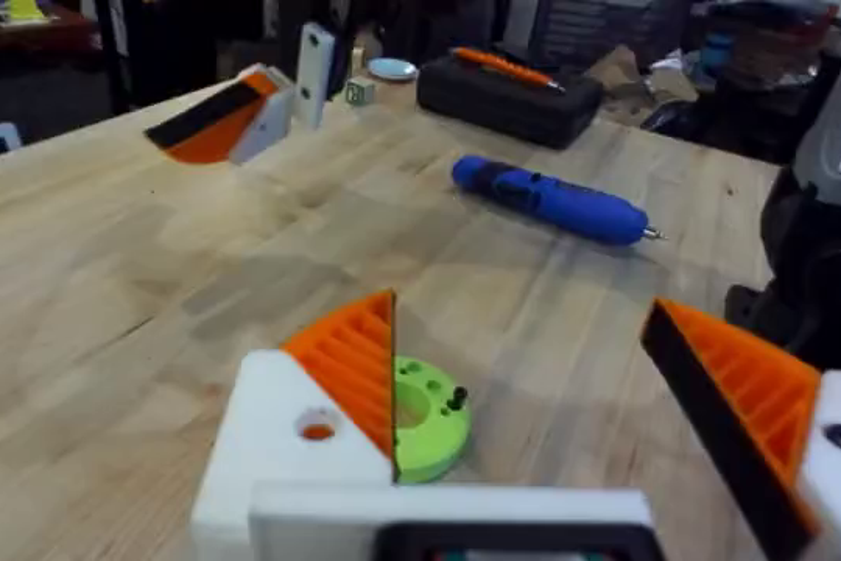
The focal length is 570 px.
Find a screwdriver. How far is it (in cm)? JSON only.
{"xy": [555, 200], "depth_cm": 57.2}
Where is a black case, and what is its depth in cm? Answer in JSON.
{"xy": [508, 94], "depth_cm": 74.8}
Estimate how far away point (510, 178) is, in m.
0.596
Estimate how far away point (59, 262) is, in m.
0.459
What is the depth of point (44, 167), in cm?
58.1
